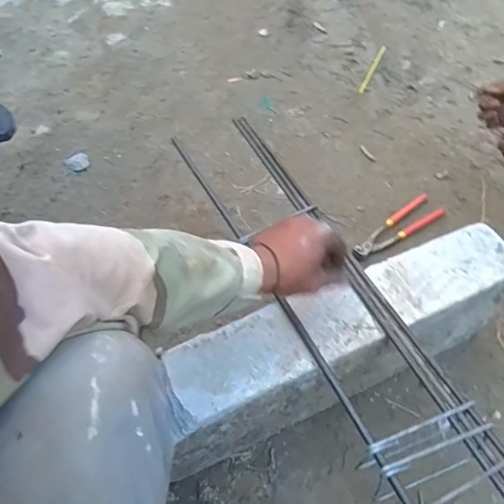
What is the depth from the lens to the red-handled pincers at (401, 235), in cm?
93.1
